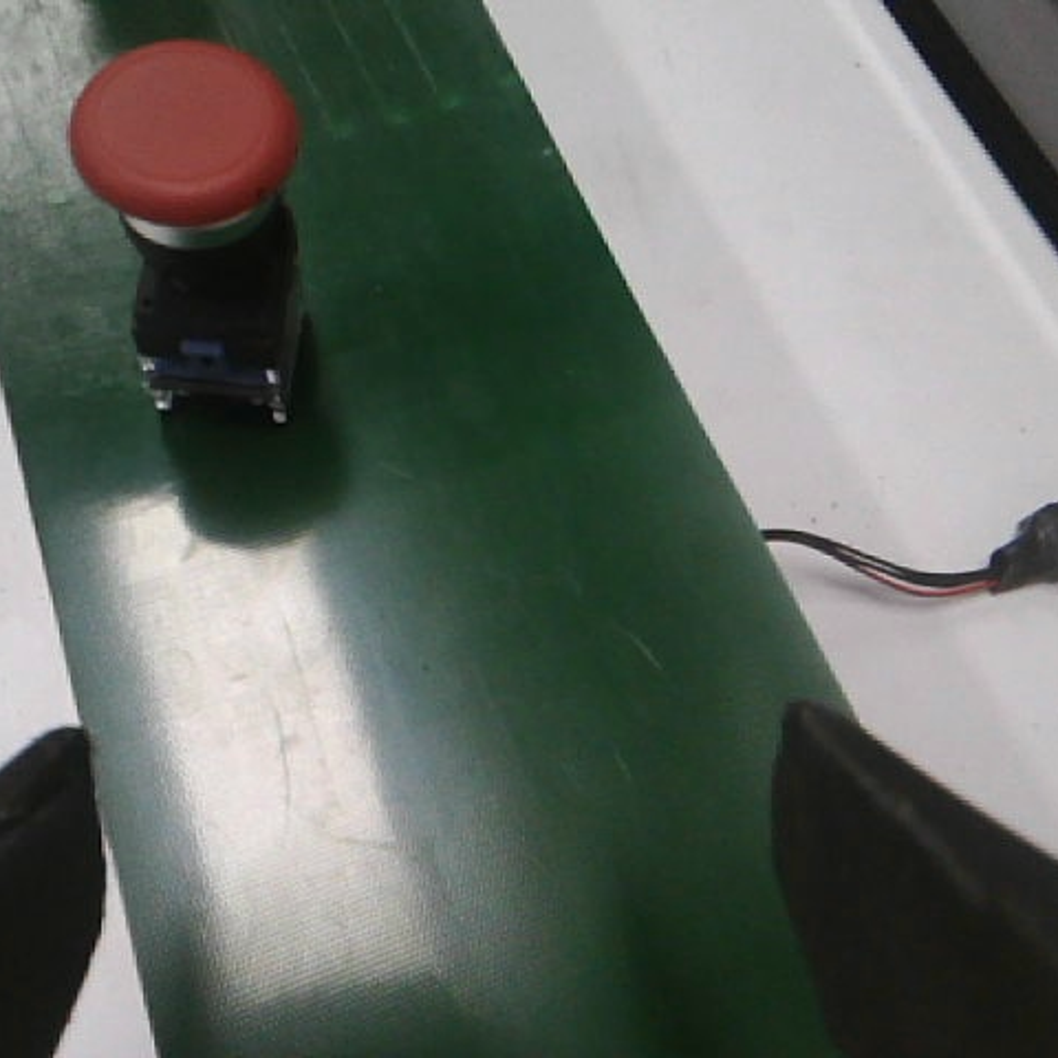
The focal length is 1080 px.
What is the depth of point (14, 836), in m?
0.091
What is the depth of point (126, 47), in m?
0.285
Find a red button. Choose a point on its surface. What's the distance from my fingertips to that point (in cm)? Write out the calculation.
Where the fingertips would meet: pixel (457, 801), depth: about 11.7 cm
Red button: pixel (184, 131), depth: about 18.1 cm
Forward = object depth - fingertip depth = 18.1 - 11.7 = 6.4 cm
Right of the fingertips: about -4.4 cm
Down from the fingertips: about -9.4 cm
Total distance = sqrt(forward^2 + right^2 + down^2) = sqrt(6.4^2 + (-4.4)^2 + (-9.4)^2) = 12.2 cm
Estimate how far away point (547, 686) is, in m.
0.219
